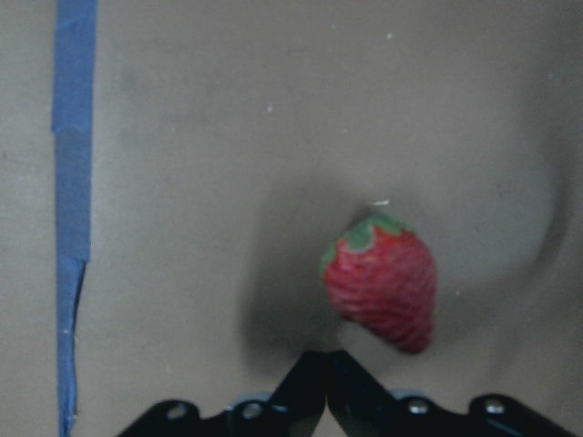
Before approaching the strawberry, how far must I move horizontally and vertically to be lined up? (Unit: cm)
Answer: 1.3 cm to the right; 4.6 cm up
